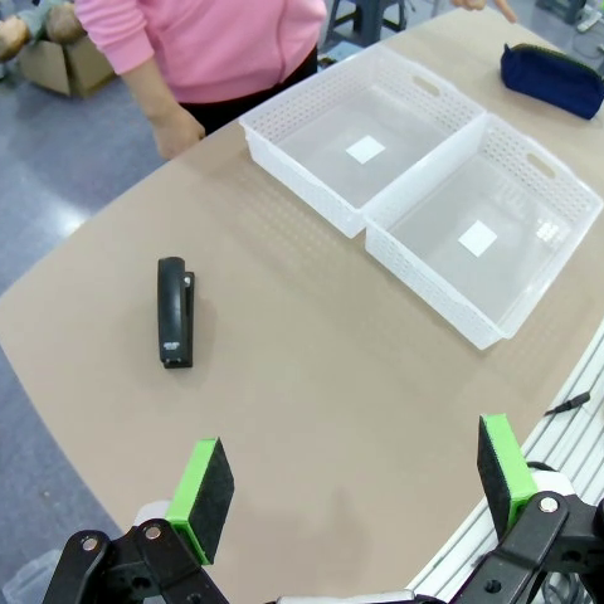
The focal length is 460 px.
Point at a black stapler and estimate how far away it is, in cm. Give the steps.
Location: (174, 282)
Edge pixels: (176, 257), (176, 366)
Apparent size = 366 − 257 = 109 px
Real size ≈ 12.0 cm
Distance = focal length × real size ÷ apparent size = 460 × 12.0 ÷ 109 = 50.6 cm
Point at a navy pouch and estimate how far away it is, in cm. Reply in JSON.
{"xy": [537, 72], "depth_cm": 69.6}
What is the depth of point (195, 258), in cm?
55.3
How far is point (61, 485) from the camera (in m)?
1.22
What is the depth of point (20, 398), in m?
1.33
